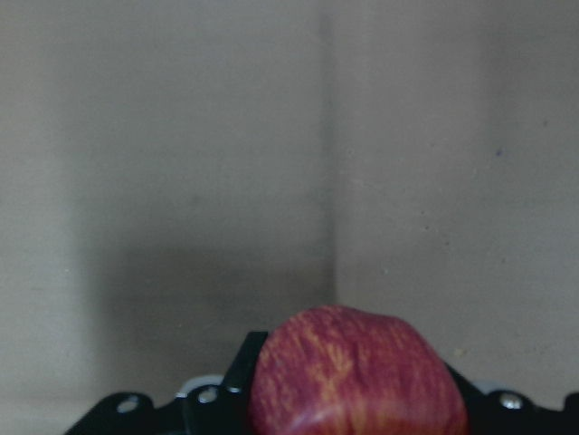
**Distance between pixel (259, 344) and pixel (354, 111) please
A: 8.5 centimetres
B: 12.8 centimetres
C: 19.2 centimetres
D: 5.7 centimetres**
A

**Distance between pixel (307, 335) and pixel (166, 47) please
A: 6.0 centimetres
B: 3.4 centimetres
C: 1.9 centimetres
D: 10.6 centimetres**
D

**Distance between pixel (545, 246) and pixel (272, 157) please
A: 20.8 centimetres
B: 10.0 centimetres**
B

